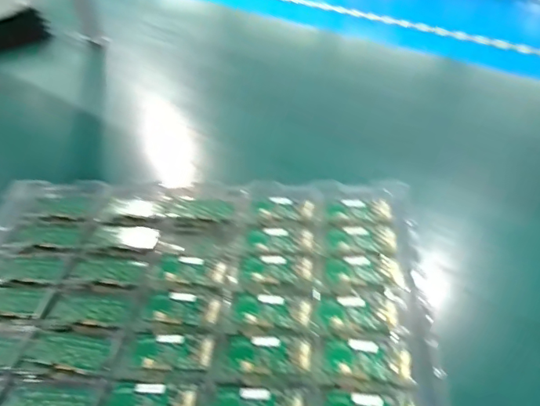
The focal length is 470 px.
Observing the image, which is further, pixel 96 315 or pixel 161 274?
pixel 161 274

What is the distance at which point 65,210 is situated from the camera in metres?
0.803

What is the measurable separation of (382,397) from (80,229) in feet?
1.718

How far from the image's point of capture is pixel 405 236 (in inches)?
26.38

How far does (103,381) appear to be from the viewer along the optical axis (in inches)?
20.58

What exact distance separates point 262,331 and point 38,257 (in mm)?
380

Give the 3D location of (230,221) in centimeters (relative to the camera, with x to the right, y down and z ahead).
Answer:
(-6.0, 3.3, 73.1)

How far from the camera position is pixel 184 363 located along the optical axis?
547 mm

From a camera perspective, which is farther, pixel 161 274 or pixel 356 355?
pixel 161 274

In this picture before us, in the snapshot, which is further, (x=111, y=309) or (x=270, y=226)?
(x=270, y=226)

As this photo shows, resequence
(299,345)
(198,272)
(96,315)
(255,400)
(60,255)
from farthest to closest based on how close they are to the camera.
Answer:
(60,255) > (198,272) > (96,315) > (299,345) > (255,400)

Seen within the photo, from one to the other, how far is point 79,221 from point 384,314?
19.92 inches

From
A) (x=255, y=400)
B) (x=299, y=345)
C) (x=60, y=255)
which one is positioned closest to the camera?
(x=255, y=400)

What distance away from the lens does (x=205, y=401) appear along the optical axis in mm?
492

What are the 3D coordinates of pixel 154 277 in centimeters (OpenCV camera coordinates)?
(-15.9, 10.7, 65.3)

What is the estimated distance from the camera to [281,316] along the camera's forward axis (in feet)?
1.902

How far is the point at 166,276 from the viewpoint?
65.1cm

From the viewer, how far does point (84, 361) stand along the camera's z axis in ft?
1.792

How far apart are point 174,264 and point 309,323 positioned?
8.87 inches

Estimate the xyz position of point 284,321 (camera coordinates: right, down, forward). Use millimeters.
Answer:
(18, 150, 573)

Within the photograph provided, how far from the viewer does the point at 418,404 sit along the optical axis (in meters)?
0.465

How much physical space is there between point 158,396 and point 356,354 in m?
0.230

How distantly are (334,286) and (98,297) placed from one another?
0.316 m
